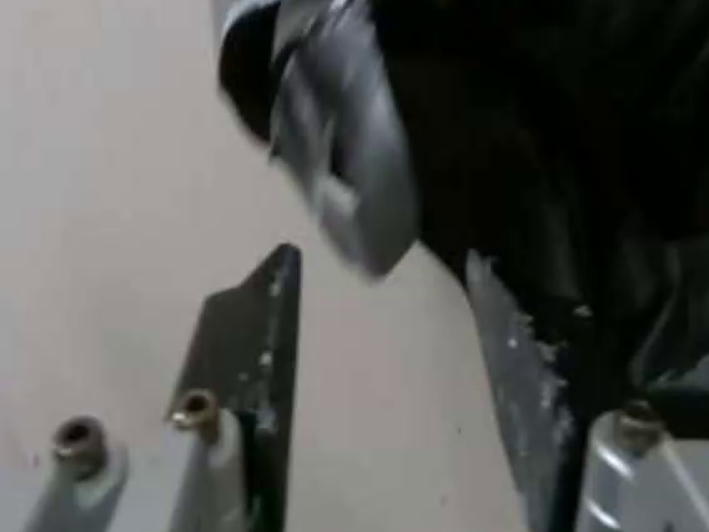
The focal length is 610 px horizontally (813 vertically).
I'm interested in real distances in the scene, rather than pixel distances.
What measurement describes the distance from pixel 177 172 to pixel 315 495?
29.6 cm

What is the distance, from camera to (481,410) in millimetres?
468

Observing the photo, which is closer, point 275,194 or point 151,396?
point 275,194

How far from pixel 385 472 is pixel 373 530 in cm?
7.7

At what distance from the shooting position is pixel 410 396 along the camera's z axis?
19.98 inches

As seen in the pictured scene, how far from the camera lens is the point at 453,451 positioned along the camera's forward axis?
505 millimetres

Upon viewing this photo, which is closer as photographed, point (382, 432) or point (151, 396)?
point (382, 432)

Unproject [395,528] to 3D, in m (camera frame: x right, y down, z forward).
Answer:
(0.040, 0.193, 0.599)

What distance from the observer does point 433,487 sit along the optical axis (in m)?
0.538

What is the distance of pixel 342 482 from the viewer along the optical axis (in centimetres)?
61.9

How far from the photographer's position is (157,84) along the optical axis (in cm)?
53.0

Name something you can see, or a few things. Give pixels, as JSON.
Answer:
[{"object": "trash bag", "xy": [330, 95]}]

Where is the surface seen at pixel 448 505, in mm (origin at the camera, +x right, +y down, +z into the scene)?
(83, 158, 538)

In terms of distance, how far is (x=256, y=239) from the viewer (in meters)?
0.538

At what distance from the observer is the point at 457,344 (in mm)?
453

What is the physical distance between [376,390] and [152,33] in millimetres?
296

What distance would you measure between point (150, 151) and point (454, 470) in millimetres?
356
